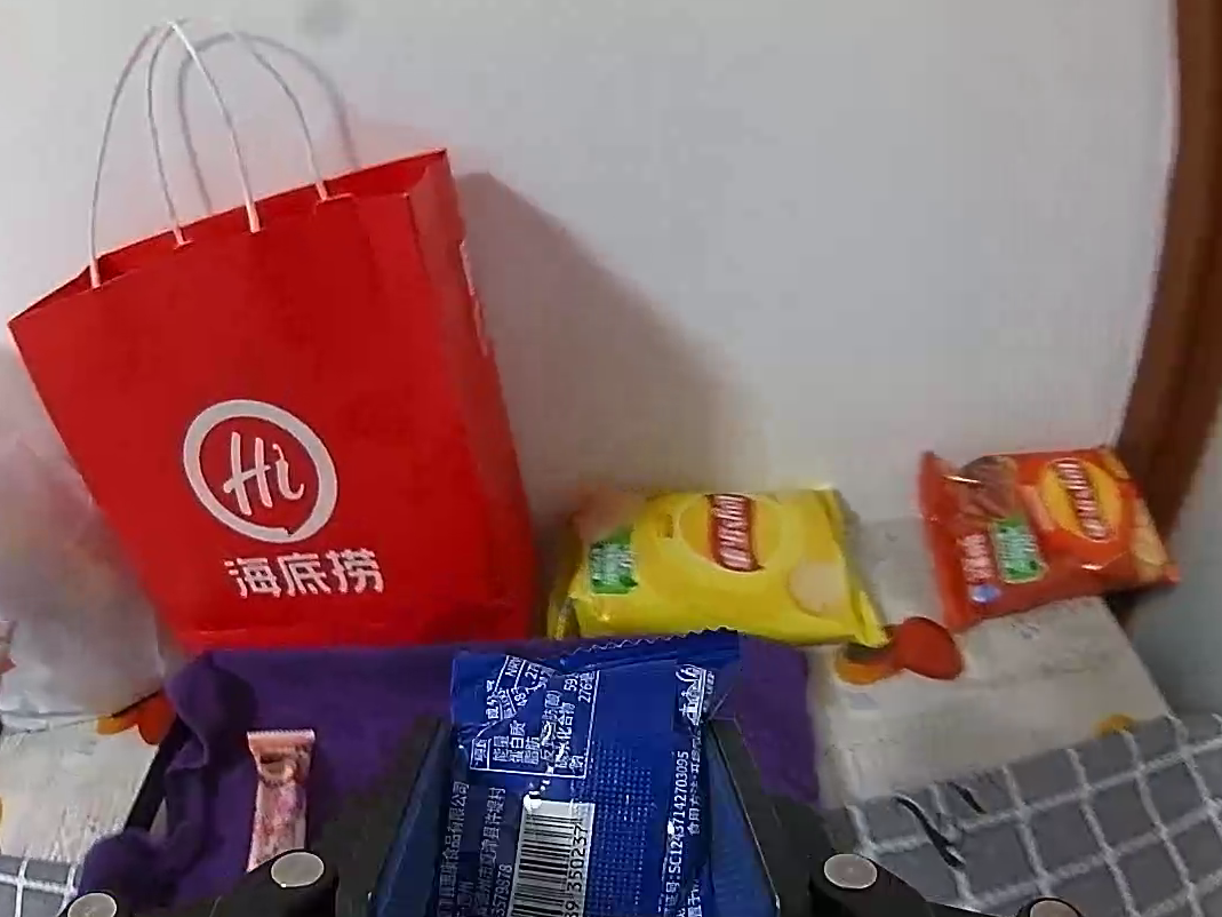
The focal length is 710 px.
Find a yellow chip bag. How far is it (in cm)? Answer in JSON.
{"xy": [677, 560], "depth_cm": 39.5}
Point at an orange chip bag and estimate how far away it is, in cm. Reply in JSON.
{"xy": [1027, 529], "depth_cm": 37.9}
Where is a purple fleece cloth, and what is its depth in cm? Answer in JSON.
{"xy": [360, 700], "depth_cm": 38.4}
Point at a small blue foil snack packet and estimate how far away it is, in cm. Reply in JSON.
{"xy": [575, 804], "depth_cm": 9.8}
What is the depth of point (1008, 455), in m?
0.415
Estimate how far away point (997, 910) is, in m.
0.245
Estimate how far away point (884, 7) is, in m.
0.254
